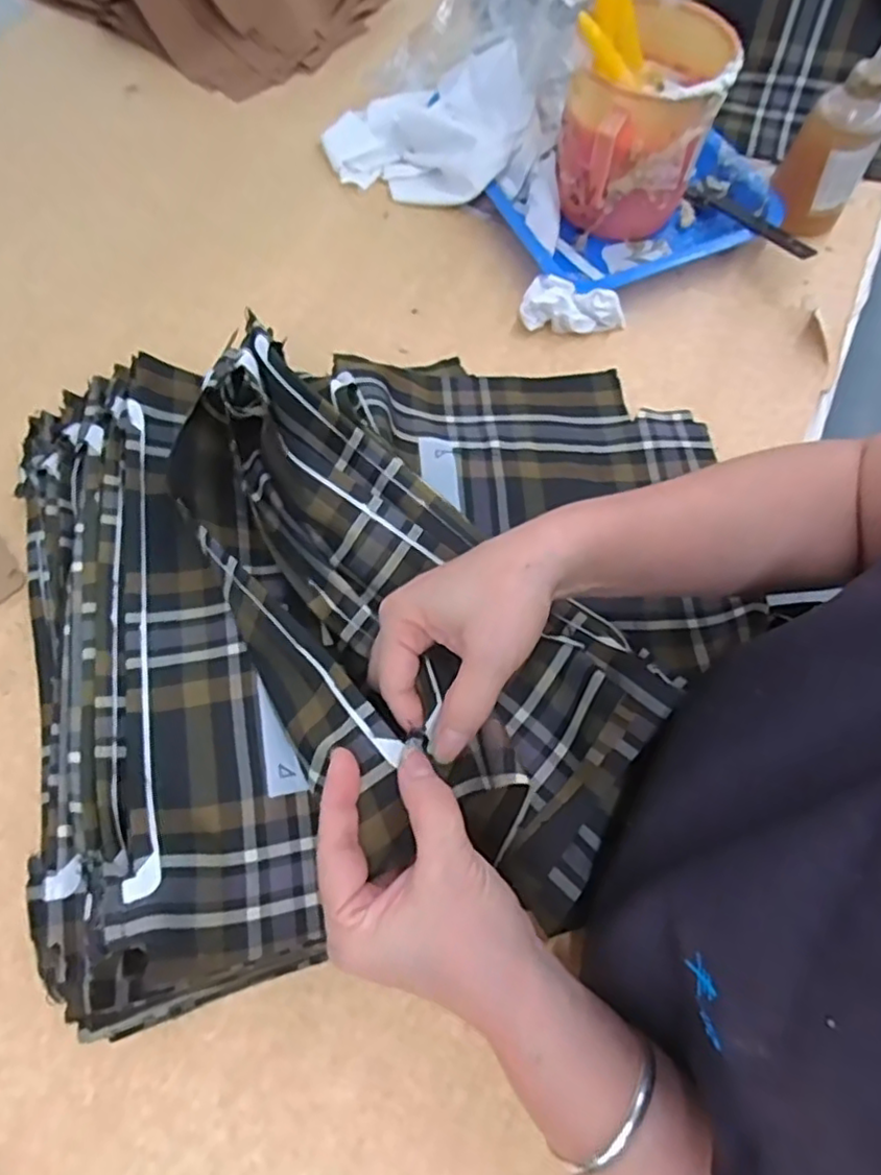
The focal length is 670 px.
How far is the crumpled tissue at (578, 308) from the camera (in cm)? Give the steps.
Endpoints: (518, 307), (624, 314)
True size: about 8.4 cm
Size in pixels = sqrt((624 - 518)^2 + (314 - 307)^2) = 106 px
Depth = focal length * true size / size in pixels = 670 * 8.4 / 106 = 53.1 cm
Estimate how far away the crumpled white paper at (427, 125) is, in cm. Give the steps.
Endpoints: (342, 183), (531, 96)
True size: about 18.6 cm
Size in pixels = sqrt((531 - 342)^2 + (183 - 96)^2) = 208 px
Depth = focal length * true size / size in pixels = 670 * 18.6 / 208 = 59.9 cm
